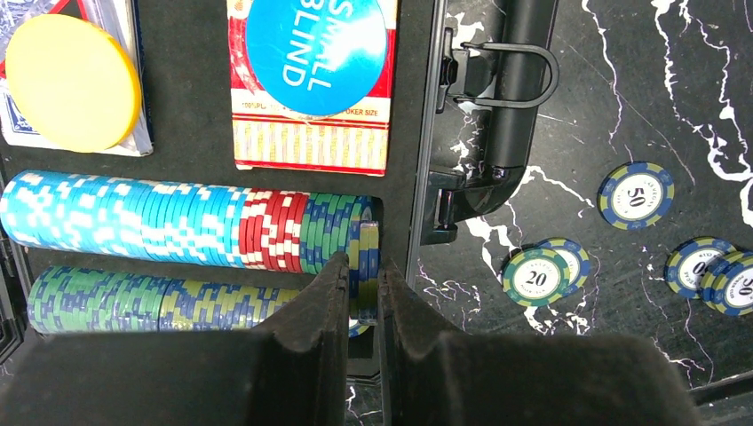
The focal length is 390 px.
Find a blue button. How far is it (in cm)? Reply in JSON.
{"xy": [314, 39], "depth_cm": 13.2}
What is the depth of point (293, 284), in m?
0.19
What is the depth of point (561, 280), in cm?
23.2
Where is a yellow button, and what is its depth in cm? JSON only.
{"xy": [74, 86], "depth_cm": 14.4}
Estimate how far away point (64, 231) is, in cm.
17.2
